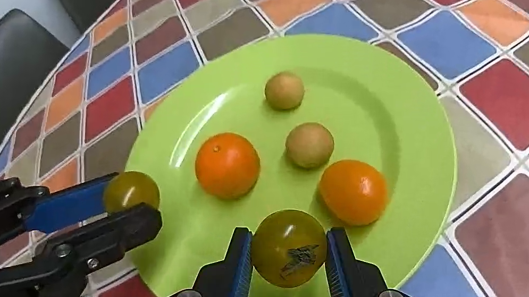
(1) How far should the jaws open to grab the small orange @ (226, 159)?
A. 0.039 m
B. 0.082 m
C. 0.175 m
D. 0.371 m
Solution: A. 0.039 m
(2) From where this photo was taken, how far away is the green plate?
A. 0.201 m
B. 0.136 m
C. 0.297 m
D. 0.092 m
Solution: A. 0.201 m
(3) Report the point-to-point distance between the green plate @ (385, 119) and the small orange @ (226, 159).
A. 0.204 m
B. 0.050 m
C. 0.101 m
D. 0.411 m
Solution: C. 0.101 m
